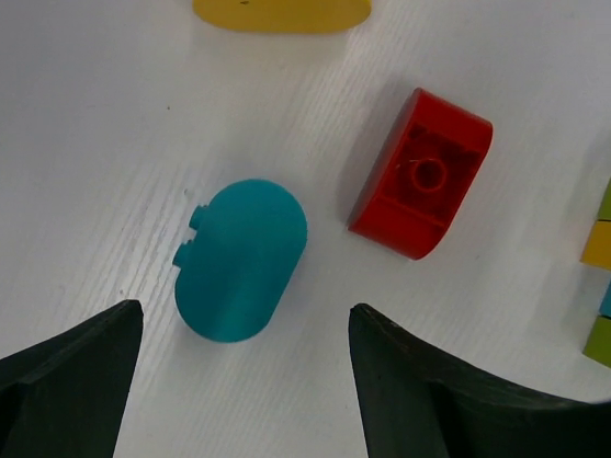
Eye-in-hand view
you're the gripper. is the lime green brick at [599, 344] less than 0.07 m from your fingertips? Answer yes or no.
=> no
